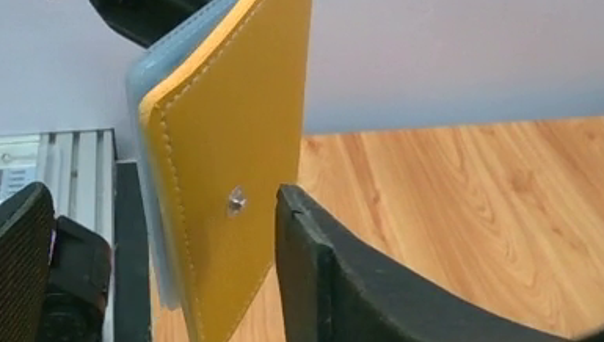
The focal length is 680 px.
Please tell me the depth of pixel [578, 55] as seen from the camera. I need it in centimetres. Answer: Around 89.4 centimetres.
Please tell me the depth of pixel [276, 30] as seen from the camera. I need it in centimetres. Answer: Around 15.1 centimetres.
Please tell me the depth of pixel [170, 16] as seen from the camera. I need it in centimetres. Answer: Around 23.9 centimetres.
Please tell me the depth of pixel [419, 118] as seen from the camera. I need it in centimetres. Answer: Around 91.4 centimetres.
Please tell me the depth of pixel [36, 176] as seen from the camera. I need it in centimetres. Answer: Around 75.7 centimetres.
Please tell me the depth of pixel [435, 275] as seen from the camera. I need it in centimetres. Answer: Around 71.9 centimetres.
How far are pixel [578, 55] and pixel [36, 176] from each other in centimetres? Answer: Around 68.1 centimetres.
Please report the distance between the lens and pixel [74, 308]. I need it in centimetres. Answer: The camera is 49.6 centimetres from pixel [74, 308].
